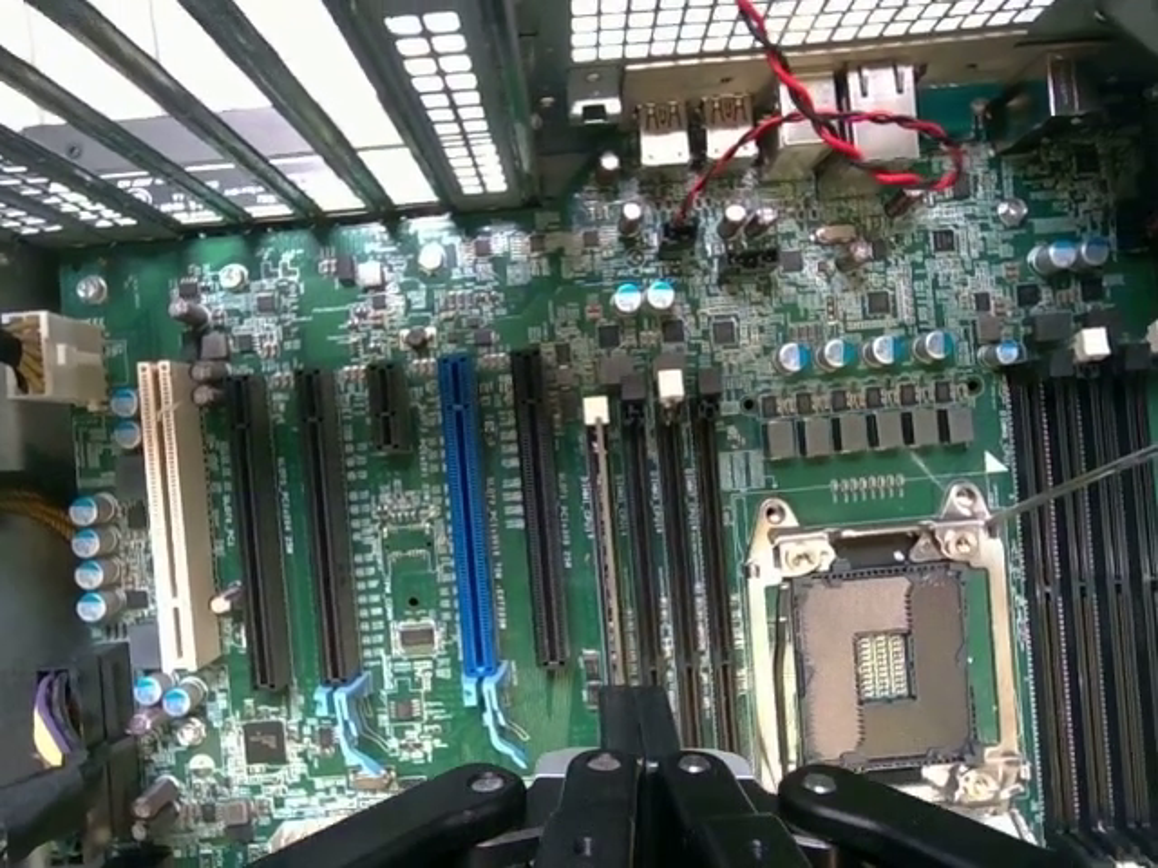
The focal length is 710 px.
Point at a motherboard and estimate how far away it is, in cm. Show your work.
Pixel: (444, 478)
Opposite edges: (74, 540), (1032, 487)
Size in the image = sqrt((1032 - 74)^2 + (540 - 487)^2) = 959 px
True size ≈ 27.6 cm
Distance from the camera = focal length * true size / size in the image = 710 * 27.6 / 959 = 20.4 cm
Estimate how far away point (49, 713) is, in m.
0.176
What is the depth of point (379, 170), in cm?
17.9
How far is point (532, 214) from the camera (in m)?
0.209
